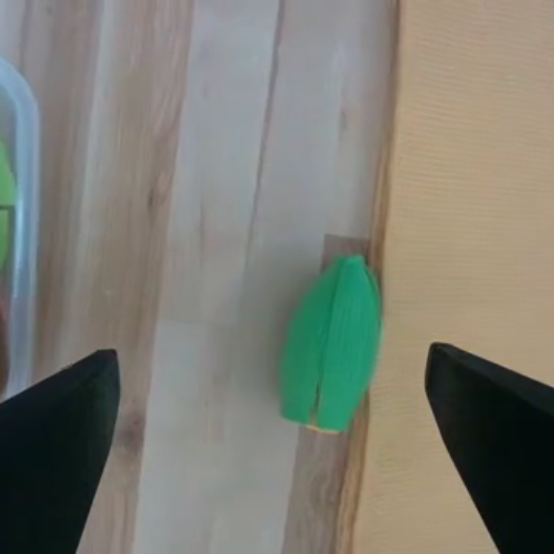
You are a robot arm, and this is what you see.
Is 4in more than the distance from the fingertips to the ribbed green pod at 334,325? No
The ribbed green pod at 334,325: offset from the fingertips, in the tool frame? 1.7in right, then 1.8in down, then 4.8in forward
